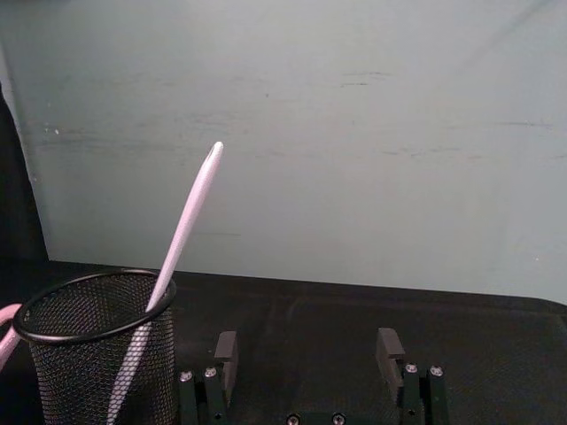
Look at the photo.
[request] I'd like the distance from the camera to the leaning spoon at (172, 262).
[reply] approximately 0.228 meters
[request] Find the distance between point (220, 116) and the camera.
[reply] approximately 0.732 meters
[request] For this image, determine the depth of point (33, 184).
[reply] approximately 0.857 meters
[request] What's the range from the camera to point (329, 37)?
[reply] approximately 0.654 meters
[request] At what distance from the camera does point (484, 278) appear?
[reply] approximately 0.727 meters
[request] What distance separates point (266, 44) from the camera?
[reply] approximately 0.677 meters
